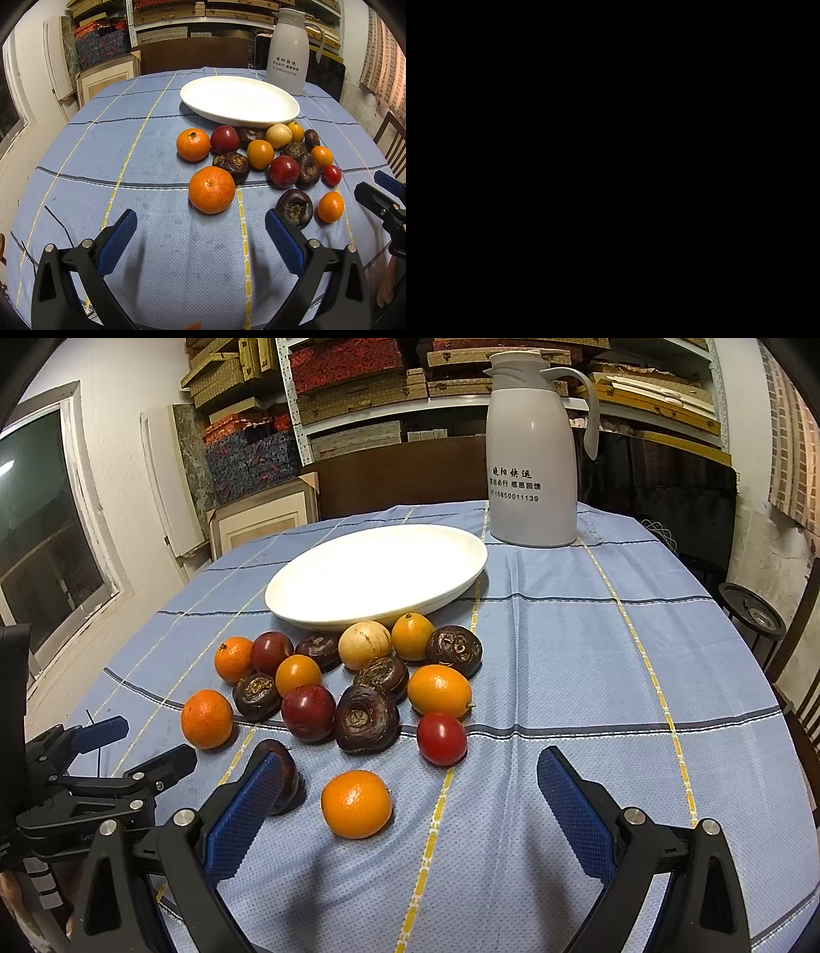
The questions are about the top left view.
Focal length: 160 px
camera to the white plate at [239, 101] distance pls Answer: The white plate at [239, 101] appears at a camera distance of 328 mm.
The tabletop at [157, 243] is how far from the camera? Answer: The camera is separated from the tabletop at [157, 243] by 139 mm.
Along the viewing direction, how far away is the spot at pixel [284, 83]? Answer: The estimated depth of the spot at pixel [284, 83] from the camera is 383 mm.
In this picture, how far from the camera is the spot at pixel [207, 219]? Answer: The distance from the camera to the spot at pixel [207, 219] is 157 mm.
